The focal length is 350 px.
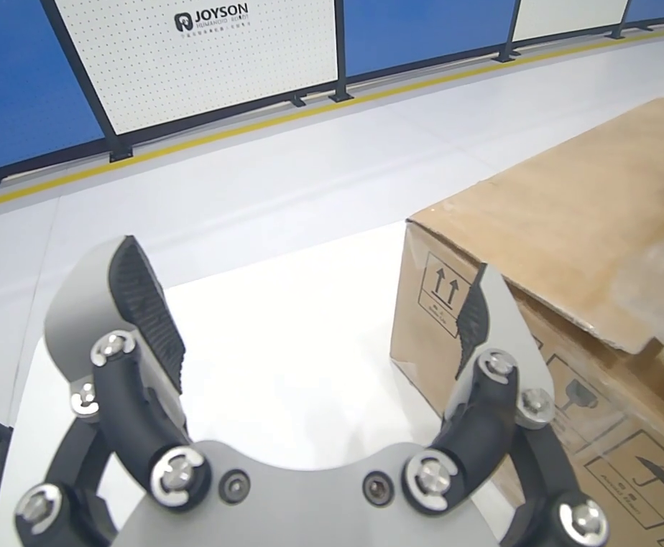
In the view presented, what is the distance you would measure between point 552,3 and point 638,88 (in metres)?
1.020

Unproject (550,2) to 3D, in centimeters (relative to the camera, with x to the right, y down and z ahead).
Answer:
(172.2, -212.1, 252.0)

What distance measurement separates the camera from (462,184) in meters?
1.510

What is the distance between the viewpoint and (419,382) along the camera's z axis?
291mm

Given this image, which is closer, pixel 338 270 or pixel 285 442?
pixel 285 442

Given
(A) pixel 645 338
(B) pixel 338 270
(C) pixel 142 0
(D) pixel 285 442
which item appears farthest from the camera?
(C) pixel 142 0

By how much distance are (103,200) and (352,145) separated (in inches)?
52.02

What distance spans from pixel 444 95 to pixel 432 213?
7.918 feet

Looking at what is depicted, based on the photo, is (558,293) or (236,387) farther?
(236,387)

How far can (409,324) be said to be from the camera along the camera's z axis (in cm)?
26.4

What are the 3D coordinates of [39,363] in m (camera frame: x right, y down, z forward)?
(-0.297, 0.093, 0.323)

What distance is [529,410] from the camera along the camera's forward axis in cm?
8.4

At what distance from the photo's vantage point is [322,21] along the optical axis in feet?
6.365

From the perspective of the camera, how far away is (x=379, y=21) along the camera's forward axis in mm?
2087

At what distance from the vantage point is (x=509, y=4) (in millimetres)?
2392

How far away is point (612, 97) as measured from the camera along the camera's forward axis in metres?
2.085

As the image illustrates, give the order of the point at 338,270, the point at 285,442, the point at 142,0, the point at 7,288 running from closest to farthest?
1. the point at 285,442
2. the point at 338,270
3. the point at 7,288
4. the point at 142,0

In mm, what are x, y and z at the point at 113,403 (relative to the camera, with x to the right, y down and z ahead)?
(-49, 29, 74)

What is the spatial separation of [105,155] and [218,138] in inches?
27.51

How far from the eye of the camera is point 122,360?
8.1cm

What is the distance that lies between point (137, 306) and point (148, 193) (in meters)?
1.789

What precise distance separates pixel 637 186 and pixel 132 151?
2316 millimetres
